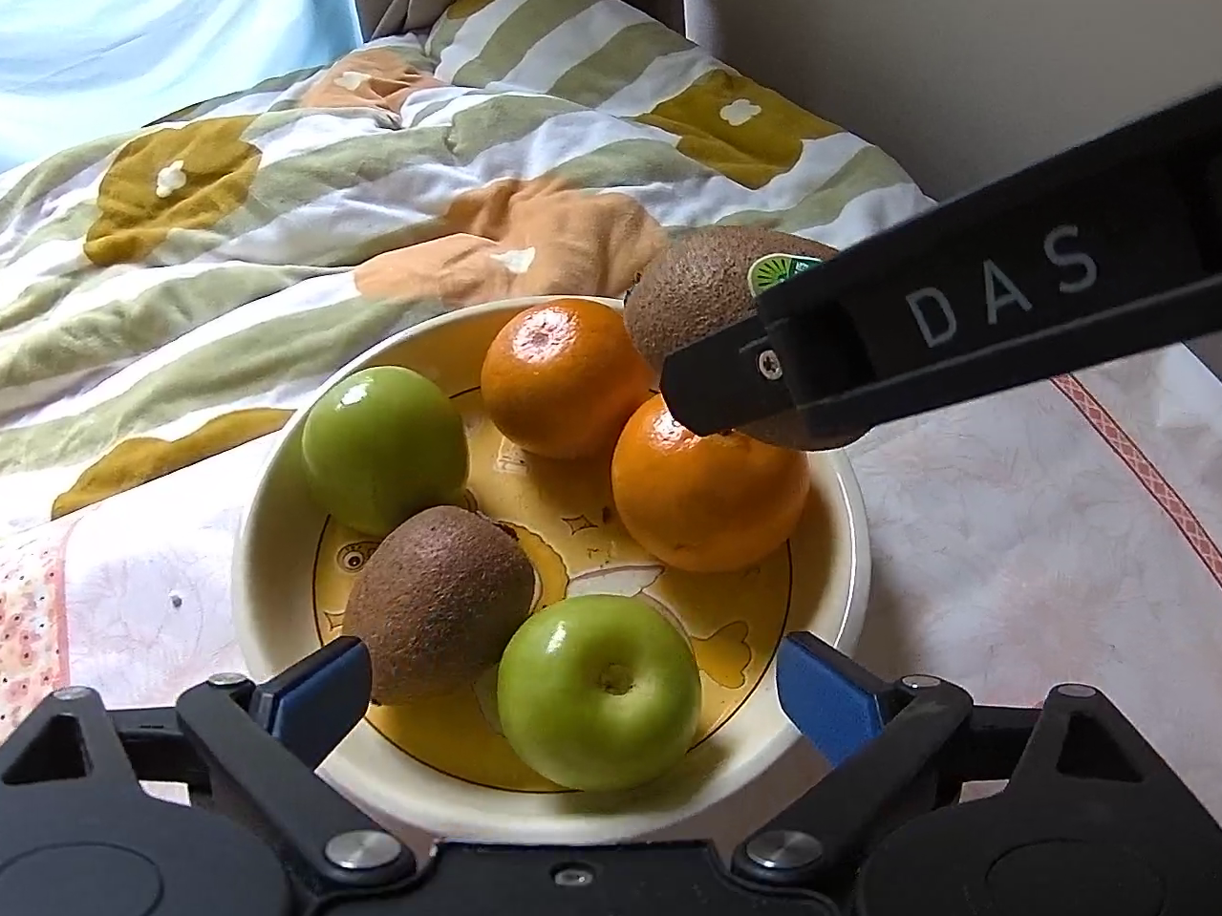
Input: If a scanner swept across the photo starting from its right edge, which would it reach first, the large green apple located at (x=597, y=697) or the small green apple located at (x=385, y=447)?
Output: the large green apple
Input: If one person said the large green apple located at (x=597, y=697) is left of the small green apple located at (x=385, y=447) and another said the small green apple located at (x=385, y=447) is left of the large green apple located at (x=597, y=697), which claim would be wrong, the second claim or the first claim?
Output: the first claim
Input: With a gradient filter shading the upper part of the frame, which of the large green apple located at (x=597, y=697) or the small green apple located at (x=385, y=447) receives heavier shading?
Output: the small green apple
